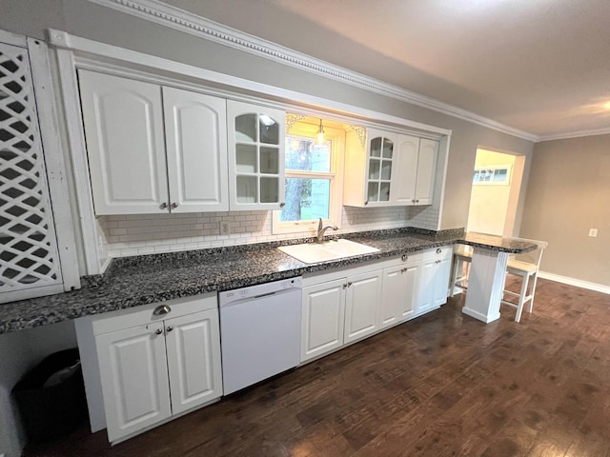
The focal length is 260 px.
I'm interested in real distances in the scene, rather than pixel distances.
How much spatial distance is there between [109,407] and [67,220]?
101 centimetres

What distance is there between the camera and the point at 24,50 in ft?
3.79

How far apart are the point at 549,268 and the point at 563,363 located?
113 inches

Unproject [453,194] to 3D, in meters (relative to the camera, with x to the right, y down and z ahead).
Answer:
(1.91, -0.44, 3.32)

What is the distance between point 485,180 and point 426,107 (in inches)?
134

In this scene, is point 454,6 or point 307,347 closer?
point 454,6

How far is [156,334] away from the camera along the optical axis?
1.40 metres

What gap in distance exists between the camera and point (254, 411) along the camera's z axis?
1.68 meters

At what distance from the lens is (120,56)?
1313mm

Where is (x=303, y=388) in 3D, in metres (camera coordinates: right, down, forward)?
(-0.01, 1.17, 1.88)

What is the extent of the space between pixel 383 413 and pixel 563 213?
15.3 feet

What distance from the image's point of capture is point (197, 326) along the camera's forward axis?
4.95 feet

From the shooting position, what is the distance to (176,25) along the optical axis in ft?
5.03

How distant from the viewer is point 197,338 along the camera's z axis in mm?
1524

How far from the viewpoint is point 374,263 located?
2.28 metres

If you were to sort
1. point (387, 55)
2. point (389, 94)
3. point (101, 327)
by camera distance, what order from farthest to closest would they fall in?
point (389, 94)
point (387, 55)
point (101, 327)

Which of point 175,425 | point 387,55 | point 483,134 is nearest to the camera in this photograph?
point 175,425

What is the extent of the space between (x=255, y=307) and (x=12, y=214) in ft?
4.25

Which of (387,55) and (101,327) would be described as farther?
(387,55)

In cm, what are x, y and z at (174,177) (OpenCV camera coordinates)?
(-81, -32, 160)

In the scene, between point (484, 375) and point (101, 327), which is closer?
point (101, 327)

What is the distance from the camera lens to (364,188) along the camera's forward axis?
8.34ft

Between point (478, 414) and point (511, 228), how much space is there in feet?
13.2
